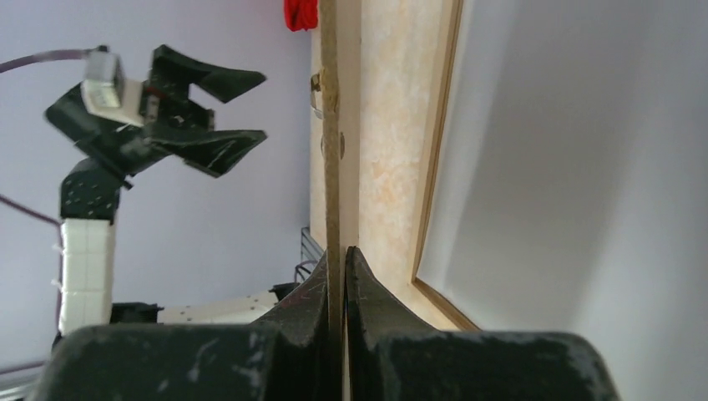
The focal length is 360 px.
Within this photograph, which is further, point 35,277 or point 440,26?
point 35,277

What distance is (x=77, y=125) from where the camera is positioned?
42.0 centimetres

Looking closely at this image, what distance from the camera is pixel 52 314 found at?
0.79m

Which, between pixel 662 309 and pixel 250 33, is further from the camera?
pixel 250 33

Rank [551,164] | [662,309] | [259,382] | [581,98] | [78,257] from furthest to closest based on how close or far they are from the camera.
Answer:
[78,257]
[551,164]
[581,98]
[662,309]
[259,382]

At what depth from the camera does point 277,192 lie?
0.92 meters

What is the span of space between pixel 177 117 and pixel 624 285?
0.47 meters

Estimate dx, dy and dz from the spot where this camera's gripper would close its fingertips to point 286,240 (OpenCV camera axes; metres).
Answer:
(-0.178, 0.079, 0.823)

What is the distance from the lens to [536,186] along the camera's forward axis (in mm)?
318

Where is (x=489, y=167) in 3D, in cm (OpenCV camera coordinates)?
(13.8, -3.6, 36.7)

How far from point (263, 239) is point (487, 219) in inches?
26.90

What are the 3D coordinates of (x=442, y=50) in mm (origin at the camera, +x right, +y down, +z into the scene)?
(101, -175, 413)

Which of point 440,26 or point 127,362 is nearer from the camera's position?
point 127,362

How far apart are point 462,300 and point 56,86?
2.633 ft

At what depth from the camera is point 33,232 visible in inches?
28.77

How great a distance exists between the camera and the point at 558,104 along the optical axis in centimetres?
29.2

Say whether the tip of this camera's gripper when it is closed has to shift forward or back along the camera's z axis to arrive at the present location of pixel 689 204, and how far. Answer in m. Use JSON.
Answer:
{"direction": "forward", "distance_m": 0.073}

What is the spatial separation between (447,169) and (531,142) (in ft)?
0.39

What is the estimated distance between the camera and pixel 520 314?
347 millimetres

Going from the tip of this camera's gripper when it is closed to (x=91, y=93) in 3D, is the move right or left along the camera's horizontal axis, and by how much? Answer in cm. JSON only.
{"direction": "left", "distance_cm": 25.5}

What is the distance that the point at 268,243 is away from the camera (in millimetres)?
952

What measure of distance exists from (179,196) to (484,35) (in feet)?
2.37

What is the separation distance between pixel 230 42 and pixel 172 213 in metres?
0.40

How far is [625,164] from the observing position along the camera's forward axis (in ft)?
0.83

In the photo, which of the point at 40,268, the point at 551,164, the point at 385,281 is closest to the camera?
the point at 551,164

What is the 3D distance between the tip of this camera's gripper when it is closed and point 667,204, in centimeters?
22.4

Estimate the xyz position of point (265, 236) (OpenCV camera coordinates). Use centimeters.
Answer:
(-23.1, 8.6, 94.2)
